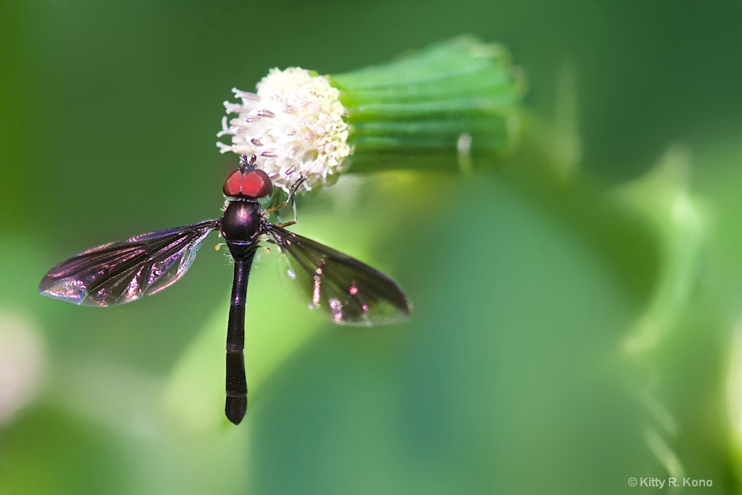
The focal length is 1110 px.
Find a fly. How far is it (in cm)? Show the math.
Location: (243, 238)
Endpoints: (56, 265), (401, 288)
Apparent span = sqrt((401 - 56)^2 + (288 - 265)^2) = 346 px
True span: about 1.4 cm
Distance = focal length * true span / apparent span = 1110 * 1.4 / 346 = 4.5 cm
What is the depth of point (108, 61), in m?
0.060
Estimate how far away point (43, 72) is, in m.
0.061
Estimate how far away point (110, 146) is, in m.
0.060
